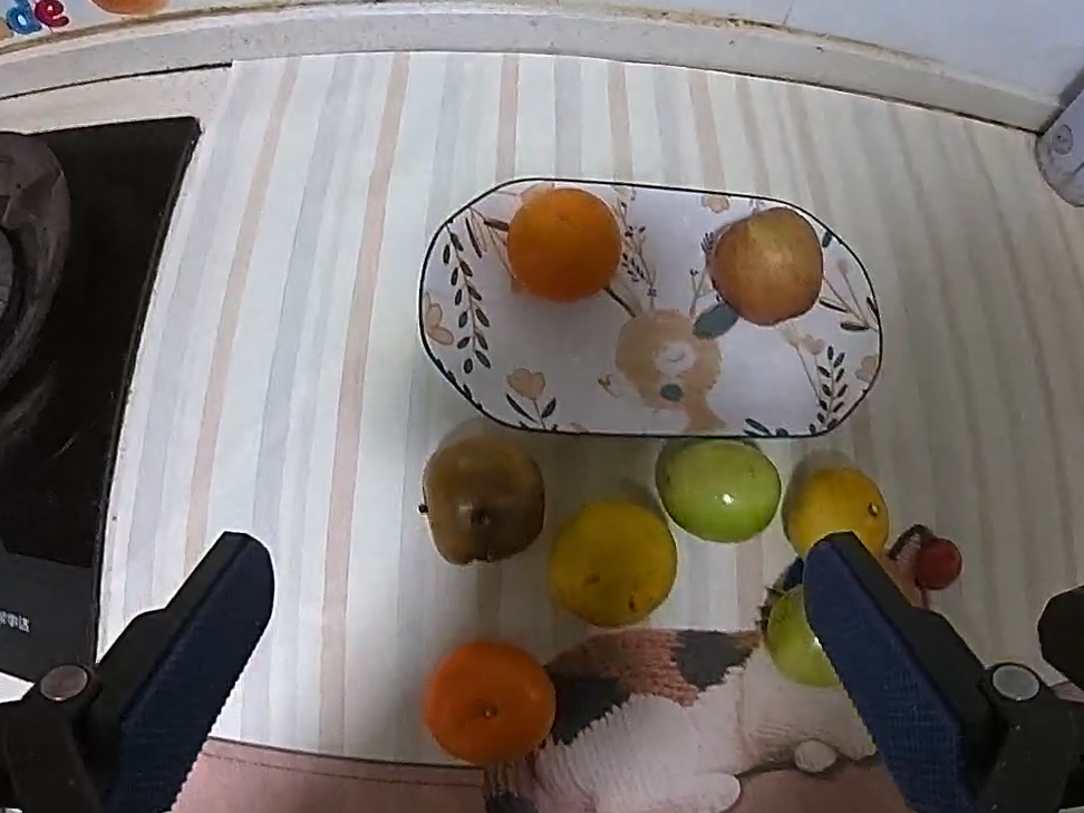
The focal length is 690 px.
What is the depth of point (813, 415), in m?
0.371
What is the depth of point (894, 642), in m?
0.078
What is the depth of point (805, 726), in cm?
32.0
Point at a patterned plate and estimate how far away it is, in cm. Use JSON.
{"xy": [650, 356], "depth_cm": 39.3}
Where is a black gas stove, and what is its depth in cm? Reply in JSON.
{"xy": [0, 341], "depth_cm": 34.8}
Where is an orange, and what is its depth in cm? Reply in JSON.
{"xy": [489, 694], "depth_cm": 28.1}
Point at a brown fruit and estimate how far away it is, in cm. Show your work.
Position in the image: (483, 487)
Edge pixels: (482, 436), (482, 561)
Span in the image = 561 - 436 = 125 px
Actual span ≈ 5.9 cm
Distance = focal length * actual span / span in the image = 690 * 5.9 / 125 = 32.6 cm
